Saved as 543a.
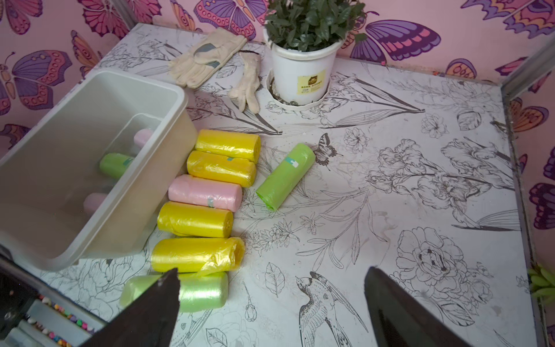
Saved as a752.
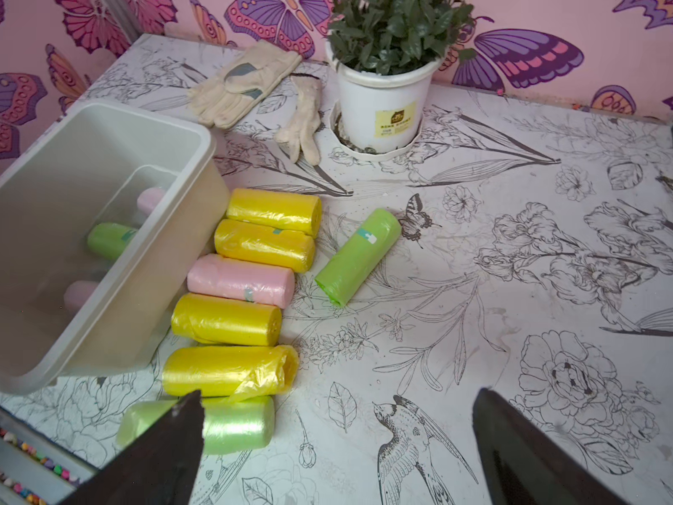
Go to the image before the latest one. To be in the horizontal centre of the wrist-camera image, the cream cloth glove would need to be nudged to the right.
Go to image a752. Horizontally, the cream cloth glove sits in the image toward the left.
